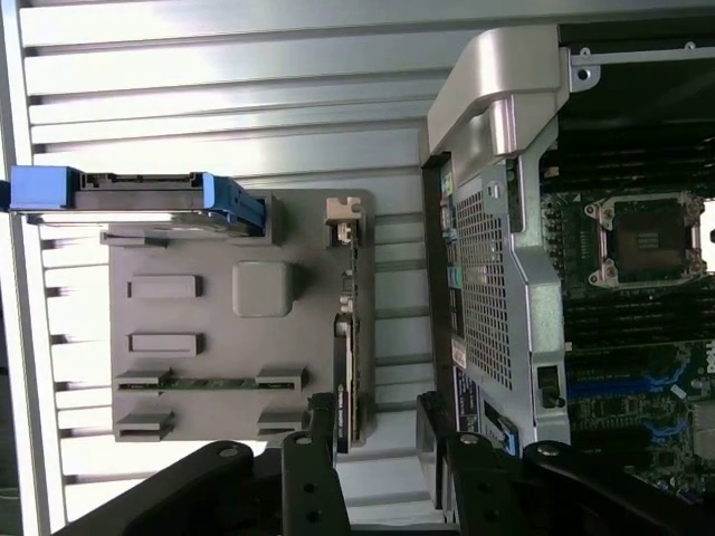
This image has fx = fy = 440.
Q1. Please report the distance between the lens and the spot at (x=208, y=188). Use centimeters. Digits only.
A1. 20.2

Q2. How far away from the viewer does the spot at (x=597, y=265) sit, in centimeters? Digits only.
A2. 35.3

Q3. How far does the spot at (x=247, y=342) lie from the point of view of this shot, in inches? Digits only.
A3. 14.3

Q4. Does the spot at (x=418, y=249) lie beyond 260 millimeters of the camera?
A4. Yes

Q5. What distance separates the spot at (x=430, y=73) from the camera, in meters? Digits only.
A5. 0.366

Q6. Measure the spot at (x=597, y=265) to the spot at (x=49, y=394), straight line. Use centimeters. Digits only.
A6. 46.7

